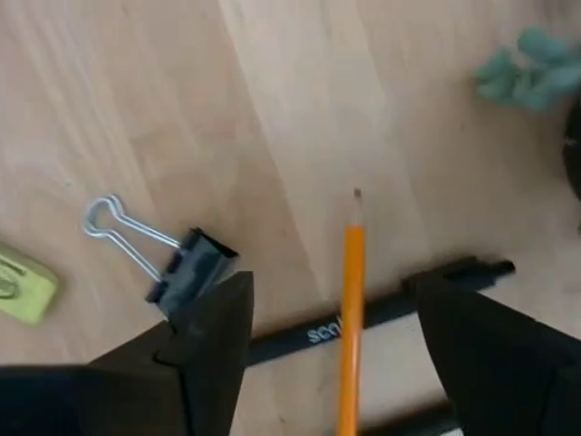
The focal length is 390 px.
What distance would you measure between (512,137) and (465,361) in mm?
105

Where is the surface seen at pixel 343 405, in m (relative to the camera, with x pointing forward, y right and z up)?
(0.148, 0.020, -0.071)

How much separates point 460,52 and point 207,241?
0.390ft

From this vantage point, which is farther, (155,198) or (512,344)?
(155,198)

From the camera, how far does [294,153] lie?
15.1cm

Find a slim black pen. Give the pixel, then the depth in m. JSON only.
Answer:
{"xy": [392, 308], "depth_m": 0.150}

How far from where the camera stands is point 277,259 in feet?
0.505

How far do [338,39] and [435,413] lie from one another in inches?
6.04

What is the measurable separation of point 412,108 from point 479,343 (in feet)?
0.329

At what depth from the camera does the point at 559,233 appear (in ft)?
0.502

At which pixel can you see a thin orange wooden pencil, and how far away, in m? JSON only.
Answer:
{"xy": [351, 317], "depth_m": 0.142}

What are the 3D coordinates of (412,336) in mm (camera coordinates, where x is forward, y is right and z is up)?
(157, 49, -48)

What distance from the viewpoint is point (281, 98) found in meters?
0.149

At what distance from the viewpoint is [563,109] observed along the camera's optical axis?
0.148 metres

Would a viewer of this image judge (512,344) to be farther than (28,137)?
No

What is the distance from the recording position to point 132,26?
0.465ft

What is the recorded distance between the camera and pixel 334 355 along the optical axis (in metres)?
0.157

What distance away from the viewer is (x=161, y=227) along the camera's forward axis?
15.0 cm

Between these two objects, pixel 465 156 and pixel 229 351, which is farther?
pixel 465 156
